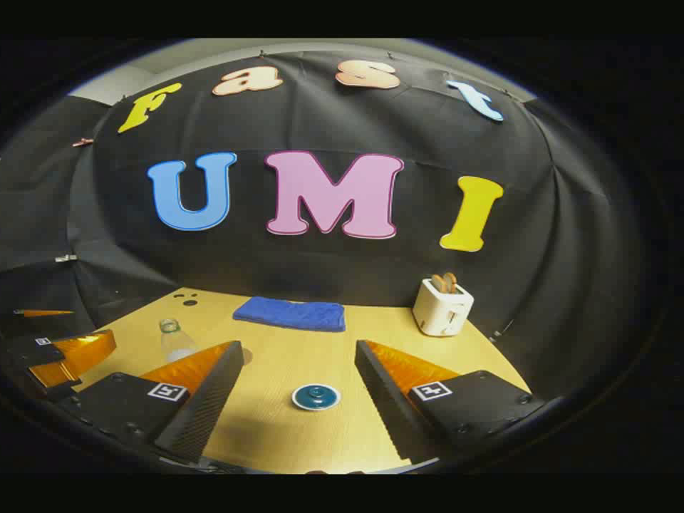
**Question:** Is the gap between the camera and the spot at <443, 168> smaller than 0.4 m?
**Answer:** No.

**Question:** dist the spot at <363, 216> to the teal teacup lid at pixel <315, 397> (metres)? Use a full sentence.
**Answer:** The distance separating the spot at <363, 216> and the teal teacup lid at pixel <315, 397> is roughly 0.552 m.

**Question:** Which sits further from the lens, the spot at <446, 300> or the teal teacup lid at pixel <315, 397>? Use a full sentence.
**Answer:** Of the two, the teal teacup lid at pixel <315, 397> and the spot at <446, 300>, the farther is the spot at <446, 300>.

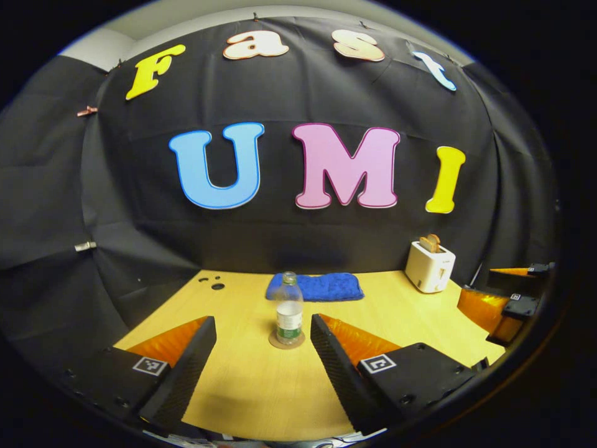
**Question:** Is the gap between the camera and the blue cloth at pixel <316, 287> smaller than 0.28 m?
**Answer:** No.

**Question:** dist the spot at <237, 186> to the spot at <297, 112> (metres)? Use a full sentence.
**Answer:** The distance separating the spot at <237, 186> and the spot at <297, 112> is roughly 0.325 m.

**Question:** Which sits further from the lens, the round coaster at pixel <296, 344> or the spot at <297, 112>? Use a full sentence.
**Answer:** Of the two, the spot at <297, 112> and the round coaster at pixel <296, 344>, the farther is the spot at <297, 112>.

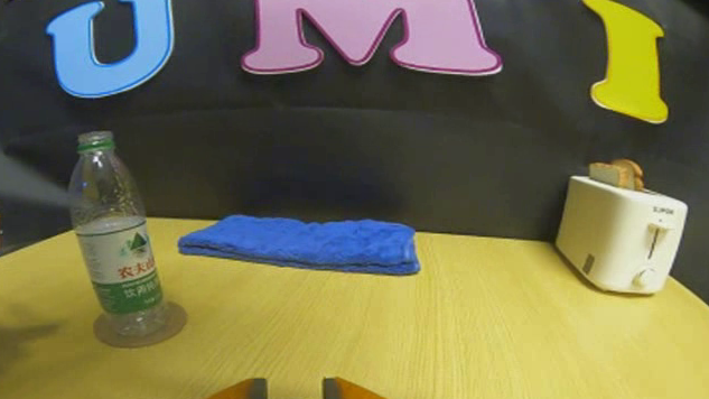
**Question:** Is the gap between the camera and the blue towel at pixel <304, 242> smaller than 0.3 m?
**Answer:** No.

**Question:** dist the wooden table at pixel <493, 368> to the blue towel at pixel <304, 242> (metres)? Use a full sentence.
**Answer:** The distance separating the wooden table at pixel <493, 368> and the blue towel at pixel <304, 242> is roughly 0.352 m.

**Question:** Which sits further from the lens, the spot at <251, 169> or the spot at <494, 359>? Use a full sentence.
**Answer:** Of the two, the spot at <494, 359> and the spot at <251, 169>, the farther is the spot at <251, 169>.

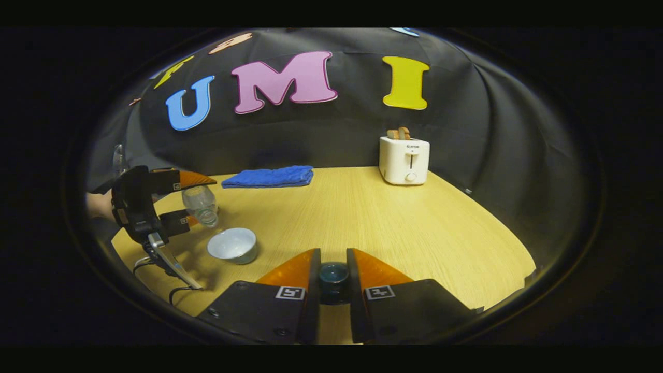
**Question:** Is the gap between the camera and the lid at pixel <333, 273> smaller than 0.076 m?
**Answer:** No.

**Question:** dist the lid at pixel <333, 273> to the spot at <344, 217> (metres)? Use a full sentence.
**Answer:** The distance separating the lid at pixel <333, 273> and the spot at <344, 217> is roughly 0.250 m.

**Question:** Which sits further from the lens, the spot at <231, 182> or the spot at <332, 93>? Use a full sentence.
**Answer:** Of the two, the spot at <332, 93> and the spot at <231, 182>, the farther is the spot at <231, 182>.

